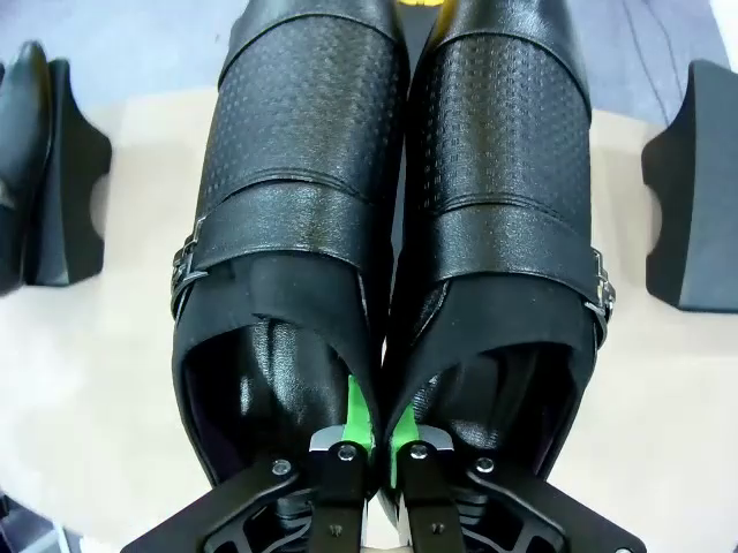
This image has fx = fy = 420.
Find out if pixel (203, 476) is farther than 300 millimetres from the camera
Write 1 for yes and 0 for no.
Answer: 1
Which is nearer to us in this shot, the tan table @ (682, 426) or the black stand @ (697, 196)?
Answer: The black stand.
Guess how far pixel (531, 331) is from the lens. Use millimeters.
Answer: 98 millimetres.
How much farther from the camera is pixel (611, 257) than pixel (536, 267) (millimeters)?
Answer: 280 millimetres.
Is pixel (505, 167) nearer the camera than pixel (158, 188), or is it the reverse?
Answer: Pixel (505, 167).
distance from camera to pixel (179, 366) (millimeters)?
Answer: 113 millimetres.
